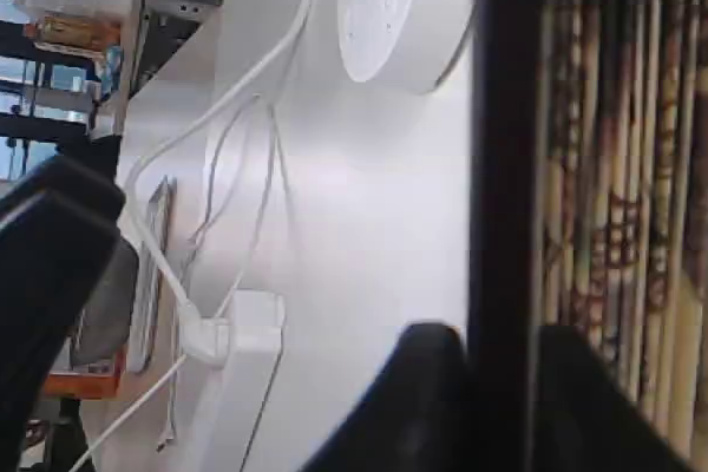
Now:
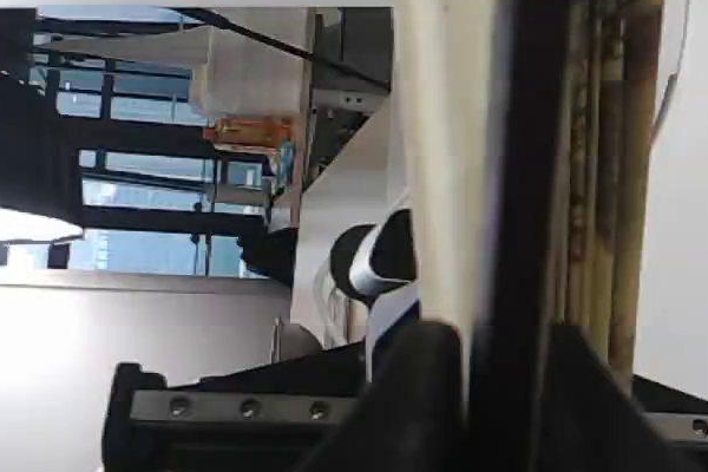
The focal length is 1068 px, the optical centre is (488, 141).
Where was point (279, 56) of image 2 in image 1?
out of view
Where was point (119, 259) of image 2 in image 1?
out of view
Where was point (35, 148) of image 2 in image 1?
out of view
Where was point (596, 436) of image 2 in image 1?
on the gripper
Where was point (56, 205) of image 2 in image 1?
out of view
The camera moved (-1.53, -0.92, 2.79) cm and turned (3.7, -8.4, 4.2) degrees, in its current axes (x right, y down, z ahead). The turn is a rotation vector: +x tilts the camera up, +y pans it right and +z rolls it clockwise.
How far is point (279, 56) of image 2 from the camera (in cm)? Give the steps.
Match in image 1: out of view, so can't triangulate
Depth ≈ 250.3 cm
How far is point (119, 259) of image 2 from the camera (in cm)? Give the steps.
Match in image 1: out of view, so can't triangulate
Depth ≈ 508.1 cm
